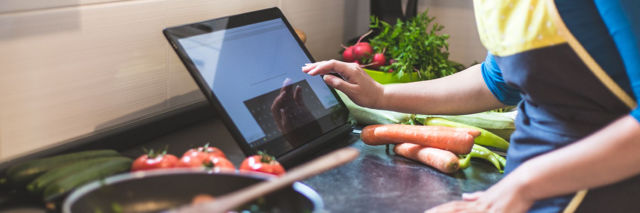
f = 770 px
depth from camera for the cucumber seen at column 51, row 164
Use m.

1.09 m

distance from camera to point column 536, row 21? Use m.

1.03 m

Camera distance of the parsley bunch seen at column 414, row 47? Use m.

1.58 m

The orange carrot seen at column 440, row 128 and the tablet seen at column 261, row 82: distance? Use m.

0.31 m

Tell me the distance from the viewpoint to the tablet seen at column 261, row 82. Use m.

1.23 m

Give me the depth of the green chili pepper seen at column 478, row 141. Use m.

1.35 m

